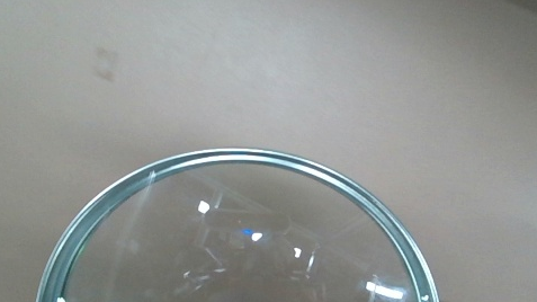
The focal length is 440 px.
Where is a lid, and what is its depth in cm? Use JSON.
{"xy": [185, 259], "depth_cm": 42.9}
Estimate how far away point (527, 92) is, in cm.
45.0
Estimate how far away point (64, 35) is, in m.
0.435
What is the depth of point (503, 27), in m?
0.439
